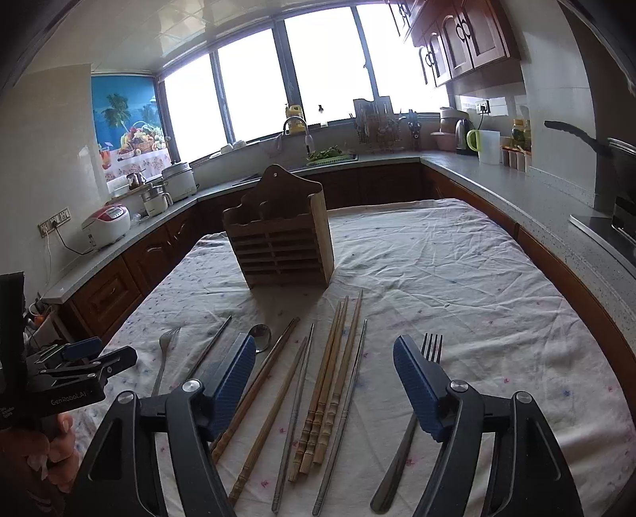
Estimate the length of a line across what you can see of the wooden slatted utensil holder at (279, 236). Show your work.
Physical span ~ 18.7 cm
Edge pixels: (267, 168), (286, 284)
Span in the image = sqrt((286 - 267)**2 + (284 - 168)**2) = 118 px
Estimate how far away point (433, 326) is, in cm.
25.7
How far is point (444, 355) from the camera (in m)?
0.219
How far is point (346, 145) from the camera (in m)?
1.602
